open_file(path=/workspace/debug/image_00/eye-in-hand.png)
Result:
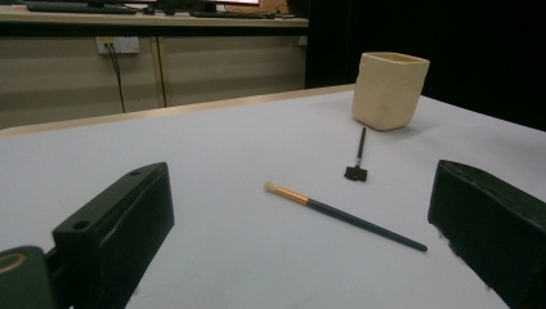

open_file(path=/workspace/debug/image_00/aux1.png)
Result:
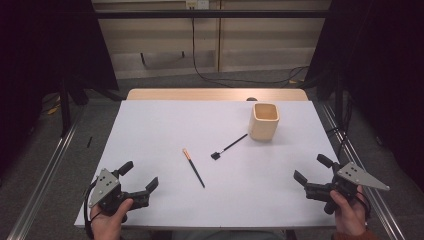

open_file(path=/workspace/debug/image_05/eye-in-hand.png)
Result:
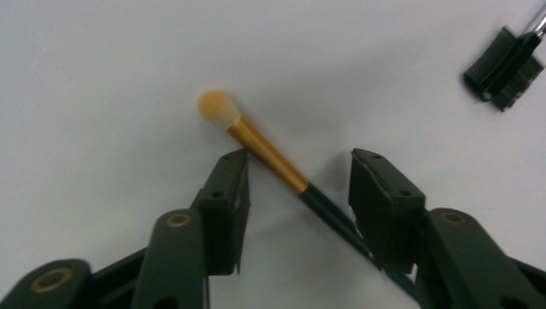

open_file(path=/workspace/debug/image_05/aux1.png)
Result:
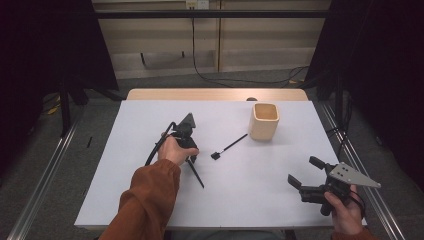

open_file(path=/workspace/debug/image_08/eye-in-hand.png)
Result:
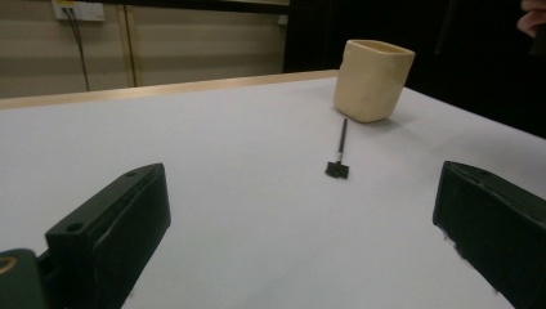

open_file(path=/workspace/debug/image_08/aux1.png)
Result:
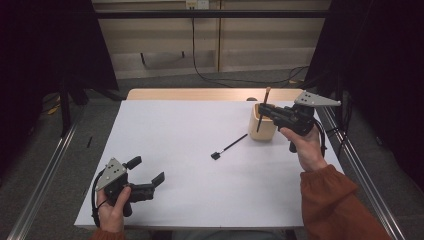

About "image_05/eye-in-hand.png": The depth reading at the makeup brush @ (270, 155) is 102 mm.
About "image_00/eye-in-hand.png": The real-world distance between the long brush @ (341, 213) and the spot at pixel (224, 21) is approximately 1109 mm.
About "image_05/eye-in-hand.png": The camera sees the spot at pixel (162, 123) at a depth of 98 mm.
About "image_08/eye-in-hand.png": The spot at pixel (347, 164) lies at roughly 333 mm from the camera.
